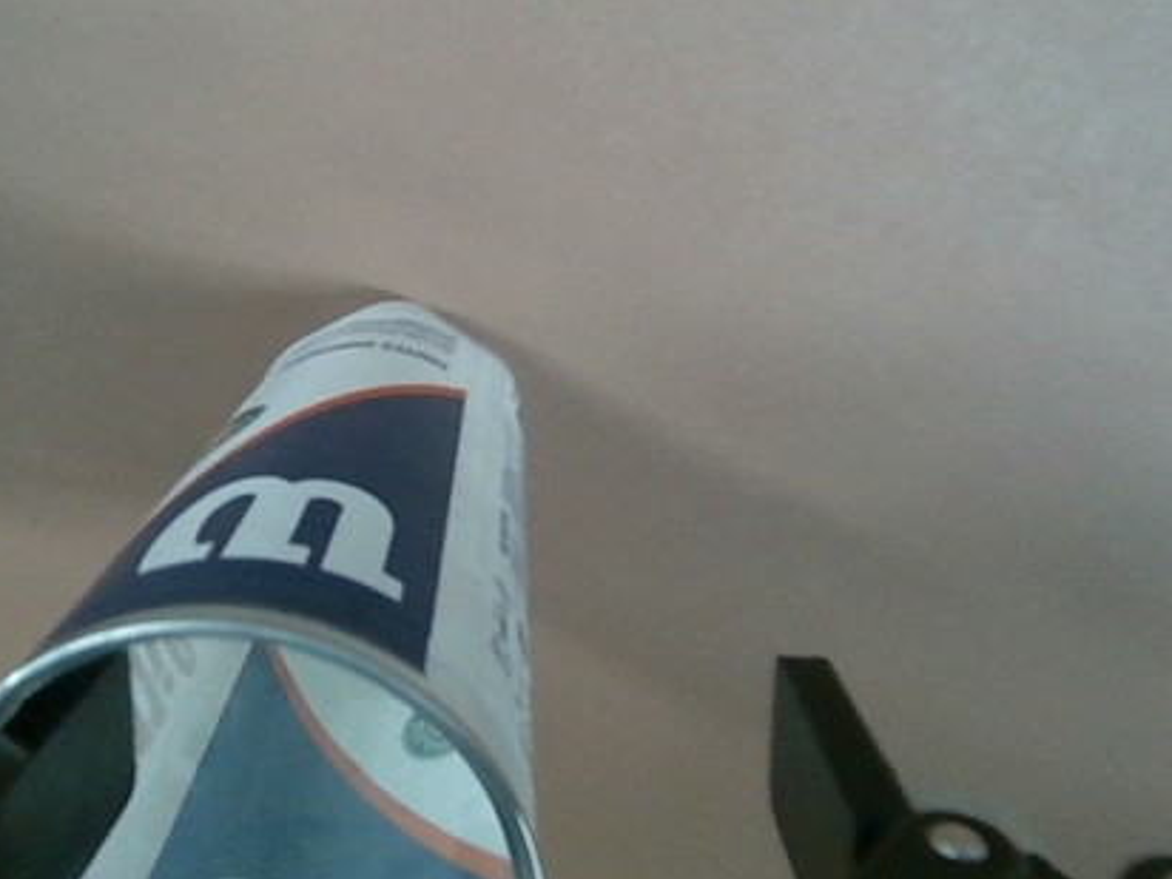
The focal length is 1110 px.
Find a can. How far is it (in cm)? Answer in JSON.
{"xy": [317, 610], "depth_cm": 13.1}
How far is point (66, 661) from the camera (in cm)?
12.9
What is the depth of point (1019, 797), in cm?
37.3
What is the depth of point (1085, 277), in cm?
33.3
